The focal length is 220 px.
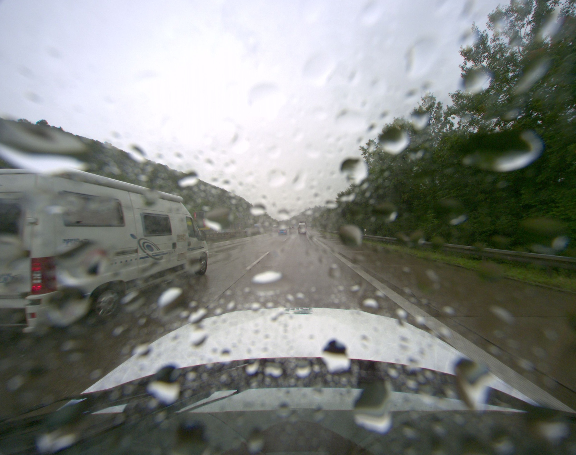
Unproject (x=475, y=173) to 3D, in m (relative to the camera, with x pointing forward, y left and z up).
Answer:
(12.27, -10.46, 2.96)

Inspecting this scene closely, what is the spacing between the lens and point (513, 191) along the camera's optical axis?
433 inches

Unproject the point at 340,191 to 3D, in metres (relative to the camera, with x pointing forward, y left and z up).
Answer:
(49.43, -11.17, 7.87)

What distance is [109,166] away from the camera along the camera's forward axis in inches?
149

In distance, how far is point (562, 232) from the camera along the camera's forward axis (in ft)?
25.8

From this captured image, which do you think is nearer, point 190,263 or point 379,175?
point 190,263

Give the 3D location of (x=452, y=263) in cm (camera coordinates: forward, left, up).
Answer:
(807, -602, -138)

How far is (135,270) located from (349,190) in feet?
156

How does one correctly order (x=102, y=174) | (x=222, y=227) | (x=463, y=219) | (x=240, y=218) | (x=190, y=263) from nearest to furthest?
(x=102, y=174) → (x=190, y=263) → (x=463, y=219) → (x=240, y=218) → (x=222, y=227)

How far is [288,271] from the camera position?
23.8 ft

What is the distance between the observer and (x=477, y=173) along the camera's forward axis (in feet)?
44.2

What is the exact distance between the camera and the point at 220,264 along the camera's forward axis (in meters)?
8.94

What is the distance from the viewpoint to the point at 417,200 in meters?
19.3

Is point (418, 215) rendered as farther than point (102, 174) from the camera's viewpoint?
Yes

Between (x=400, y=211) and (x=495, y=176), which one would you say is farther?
(x=400, y=211)

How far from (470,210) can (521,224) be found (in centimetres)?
365

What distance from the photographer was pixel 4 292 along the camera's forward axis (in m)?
2.32

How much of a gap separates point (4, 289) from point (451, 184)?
706 inches

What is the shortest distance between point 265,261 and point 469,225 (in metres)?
11.8

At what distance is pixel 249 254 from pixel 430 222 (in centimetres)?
1301

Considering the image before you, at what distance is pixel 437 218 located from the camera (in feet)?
51.7

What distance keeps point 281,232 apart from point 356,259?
1311 inches

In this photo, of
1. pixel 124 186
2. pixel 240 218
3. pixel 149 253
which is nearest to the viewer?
pixel 124 186
